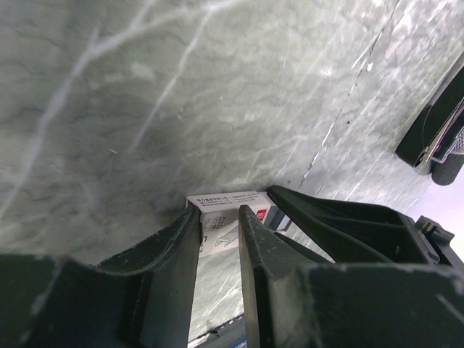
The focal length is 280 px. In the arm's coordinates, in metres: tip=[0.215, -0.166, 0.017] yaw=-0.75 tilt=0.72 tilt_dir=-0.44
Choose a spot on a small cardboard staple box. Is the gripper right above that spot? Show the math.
Small cardboard staple box: pixel (218, 208)
Going straight down, the gripper lands at: (219, 209)
Offset right in the picture ≈ -0.003 m
Offset up in the picture ≈ 0.005 m
Picture right, in the arm's axes = (cos(yaw), sin(yaw)) = (cos(-0.75), sin(-0.75)) = (0.732, -0.682)
Picture up, in the arm's axes = (-sin(yaw), cos(yaw)) = (0.682, 0.732)
Move = offset right × picture right + offset up × picture up = -0.003 × (0.732, -0.682) + 0.005 × (0.682, 0.732) = (0.001, 0.006) m
Target = tip + move = (0.215, -0.166) + (0.001, 0.006) = (0.216, -0.160) m
Distance to move = √(0.001² + 0.006²) = 0.006 m
Lined up (within 0.02 m)? 0.006 < 0.02, so yes
